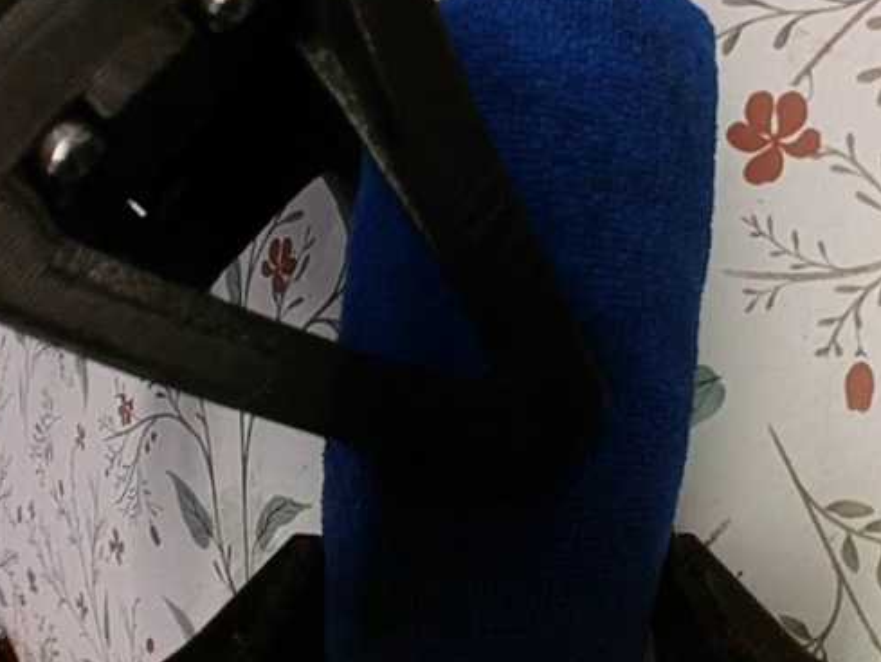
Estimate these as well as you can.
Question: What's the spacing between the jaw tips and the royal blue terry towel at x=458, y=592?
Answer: 2.1 cm

